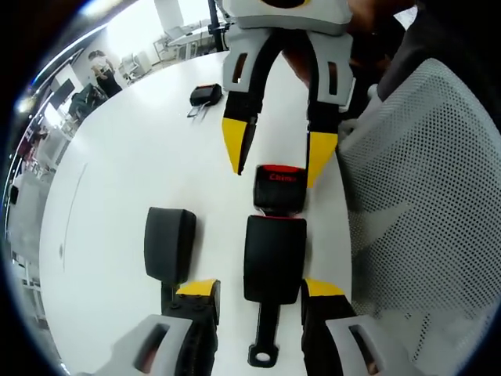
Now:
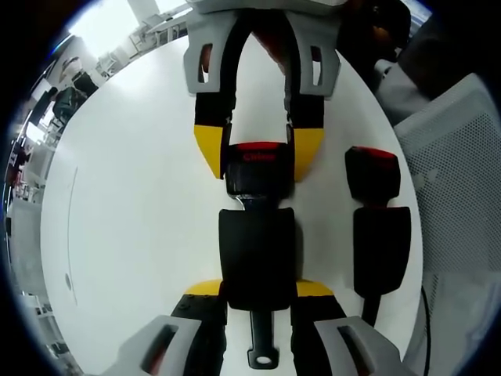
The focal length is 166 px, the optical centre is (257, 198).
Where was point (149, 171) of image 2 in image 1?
[132, 172]
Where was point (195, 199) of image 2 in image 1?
[151, 194]
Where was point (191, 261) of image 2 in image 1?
[139, 235]
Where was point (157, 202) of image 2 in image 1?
[131, 193]
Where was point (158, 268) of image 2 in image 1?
[121, 237]
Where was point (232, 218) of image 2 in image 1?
moved
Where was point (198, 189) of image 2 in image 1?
[155, 188]
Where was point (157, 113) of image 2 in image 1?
[147, 131]
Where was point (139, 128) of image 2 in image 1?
[134, 140]
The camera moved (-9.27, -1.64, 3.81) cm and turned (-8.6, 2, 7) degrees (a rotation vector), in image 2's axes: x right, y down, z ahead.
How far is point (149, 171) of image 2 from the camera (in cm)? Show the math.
Same point in image 1: (132, 172)
Lens distortion: too large to triangulate
Depth by eye ≈ 15.7 cm
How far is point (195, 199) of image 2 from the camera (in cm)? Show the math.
Same point in image 1: (151, 194)
Lens distortion: too large to triangulate
Depth by eye ≈ 14.5 cm
